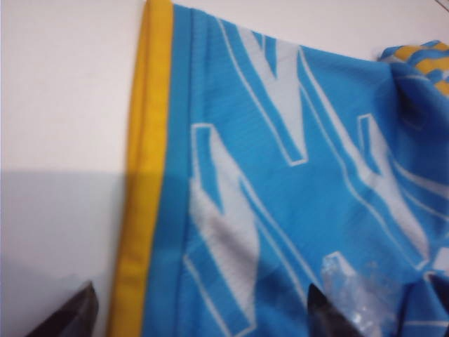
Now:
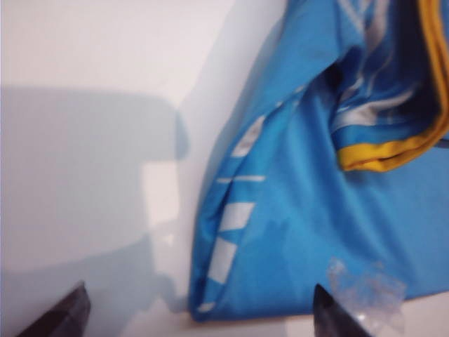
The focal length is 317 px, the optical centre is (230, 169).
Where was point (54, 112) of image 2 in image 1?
out of view
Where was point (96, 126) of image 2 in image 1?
out of view
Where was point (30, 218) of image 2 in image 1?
out of view
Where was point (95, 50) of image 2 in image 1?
out of view
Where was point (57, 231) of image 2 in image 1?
out of view
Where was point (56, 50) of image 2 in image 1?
out of view
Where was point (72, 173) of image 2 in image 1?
out of view
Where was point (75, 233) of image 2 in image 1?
out of view
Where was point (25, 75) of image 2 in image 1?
out of view
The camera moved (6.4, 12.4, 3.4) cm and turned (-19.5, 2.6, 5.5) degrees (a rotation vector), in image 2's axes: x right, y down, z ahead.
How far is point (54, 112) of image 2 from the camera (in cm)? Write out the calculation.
Match in image 1: out of view, so can't triangulate
Depth by eye: about 10.8 cm
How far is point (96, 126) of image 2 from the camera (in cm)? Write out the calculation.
Match in image 1: out of view, so can't triangulate
Depth by eye: about 11.5 cm
